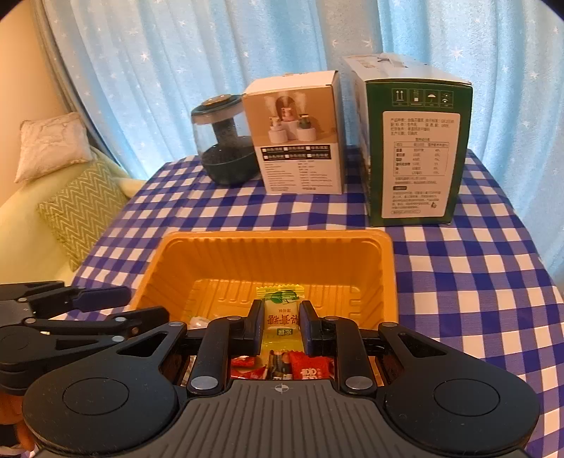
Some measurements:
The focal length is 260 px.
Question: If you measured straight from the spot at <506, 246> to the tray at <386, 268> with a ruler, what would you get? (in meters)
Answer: ~0.232 m

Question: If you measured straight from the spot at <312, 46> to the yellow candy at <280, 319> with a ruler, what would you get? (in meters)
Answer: ~0.681 m

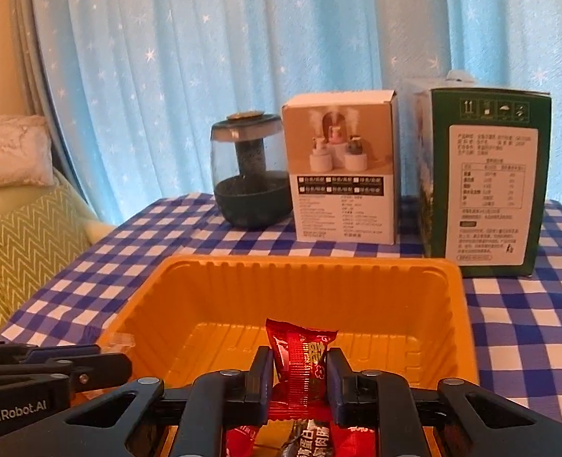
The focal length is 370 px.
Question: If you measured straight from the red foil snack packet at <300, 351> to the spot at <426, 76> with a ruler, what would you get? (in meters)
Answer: ~0.550 m

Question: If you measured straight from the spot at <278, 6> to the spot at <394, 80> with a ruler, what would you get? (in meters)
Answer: ~0.305 m

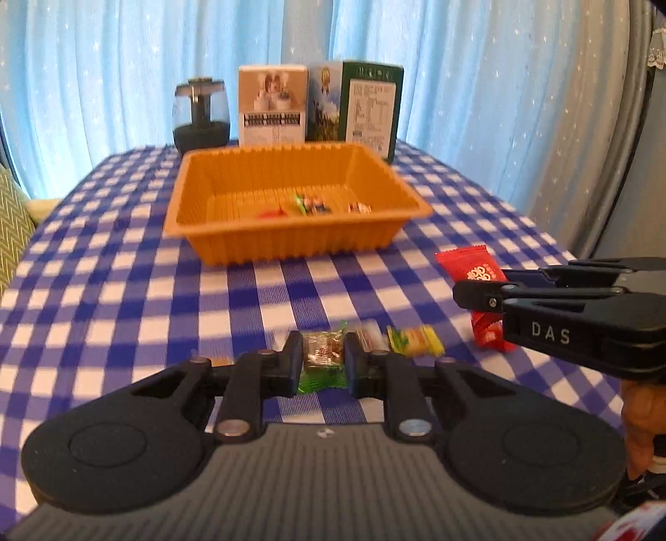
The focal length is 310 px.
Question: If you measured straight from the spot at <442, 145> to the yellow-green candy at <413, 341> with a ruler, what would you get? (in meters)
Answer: ~0.841 m

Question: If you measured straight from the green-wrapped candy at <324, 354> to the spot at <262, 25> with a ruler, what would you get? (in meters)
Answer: ~0.950 m

